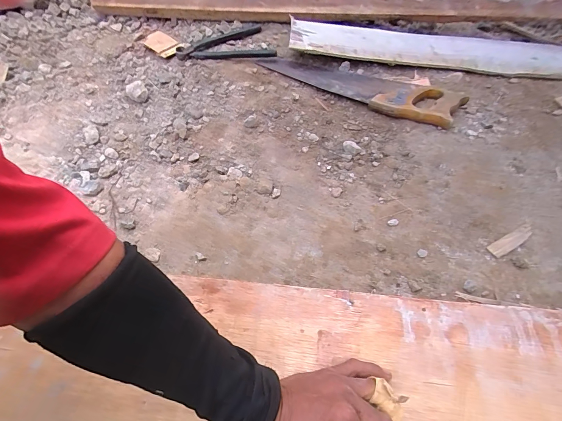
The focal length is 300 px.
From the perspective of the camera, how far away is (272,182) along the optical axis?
562 millimetres

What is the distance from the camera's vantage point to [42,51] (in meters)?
0.855

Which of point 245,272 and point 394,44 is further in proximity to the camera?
point 394,44

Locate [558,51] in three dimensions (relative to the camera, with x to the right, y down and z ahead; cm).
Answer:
(71.8, -41.1, 77.6)

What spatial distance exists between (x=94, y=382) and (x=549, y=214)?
0.720m

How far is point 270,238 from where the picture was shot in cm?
50.4

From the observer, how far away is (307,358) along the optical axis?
0.356m

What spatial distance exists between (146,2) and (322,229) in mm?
935

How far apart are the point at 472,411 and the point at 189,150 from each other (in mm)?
609

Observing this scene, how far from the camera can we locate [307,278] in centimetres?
46.6

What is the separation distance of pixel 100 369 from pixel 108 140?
55.2cm

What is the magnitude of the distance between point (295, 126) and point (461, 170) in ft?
1.089

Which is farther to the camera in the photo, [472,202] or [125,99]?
[125,99]

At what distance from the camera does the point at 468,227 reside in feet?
1.671

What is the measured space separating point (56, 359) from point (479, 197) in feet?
2.214

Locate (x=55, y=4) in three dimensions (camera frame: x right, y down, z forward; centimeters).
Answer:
(-74.5, -68.0, 99.2)

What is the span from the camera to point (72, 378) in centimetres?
35.0

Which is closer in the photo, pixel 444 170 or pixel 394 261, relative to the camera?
pixel 394 261

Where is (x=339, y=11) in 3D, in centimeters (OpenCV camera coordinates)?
(16.0, -54.0, 81.4)

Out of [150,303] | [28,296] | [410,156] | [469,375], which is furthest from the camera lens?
[410,156]

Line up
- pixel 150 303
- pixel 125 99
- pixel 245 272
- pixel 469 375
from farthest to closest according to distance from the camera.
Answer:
pixel 125 99, pixel 245 272, pixel 469 375, pixel 150 303

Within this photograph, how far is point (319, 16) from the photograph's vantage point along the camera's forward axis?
2.692 ft

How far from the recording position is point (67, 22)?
951 millimetres
